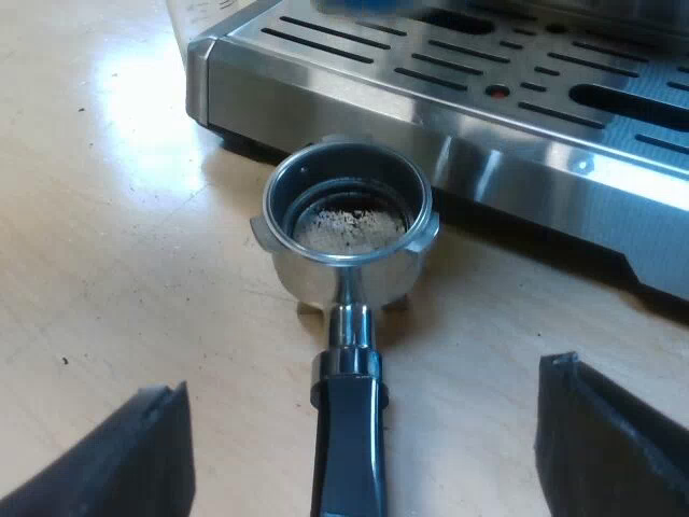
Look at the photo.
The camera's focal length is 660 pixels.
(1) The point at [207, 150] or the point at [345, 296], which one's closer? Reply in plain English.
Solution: The point at [345, 296] is closer to the camera.
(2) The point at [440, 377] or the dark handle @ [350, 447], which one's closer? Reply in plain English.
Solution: The dark handle @ [350, 447] is closer to the camera.
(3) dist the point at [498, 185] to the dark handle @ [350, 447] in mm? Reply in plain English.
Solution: They're about 132 millimetres apart.
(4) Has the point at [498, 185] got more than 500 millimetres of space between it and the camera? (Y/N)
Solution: N
